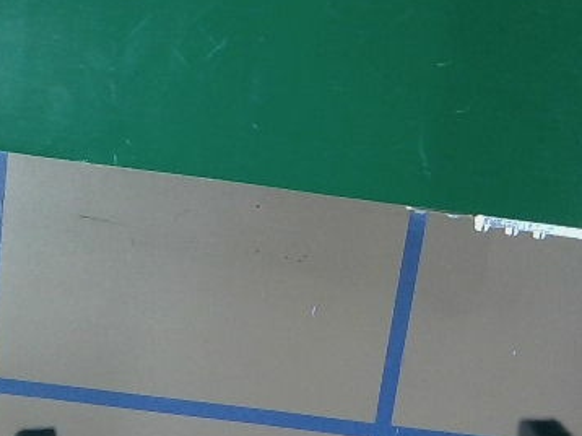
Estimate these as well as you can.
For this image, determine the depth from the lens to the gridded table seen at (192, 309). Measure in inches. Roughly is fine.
18 in

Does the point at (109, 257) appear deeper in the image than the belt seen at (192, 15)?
Yes

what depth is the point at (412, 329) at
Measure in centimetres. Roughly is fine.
46 cm

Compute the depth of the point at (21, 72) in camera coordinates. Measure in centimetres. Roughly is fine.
34 cm

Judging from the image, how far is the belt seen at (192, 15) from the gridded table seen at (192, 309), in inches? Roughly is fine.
7 in

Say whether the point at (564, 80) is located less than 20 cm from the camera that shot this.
No

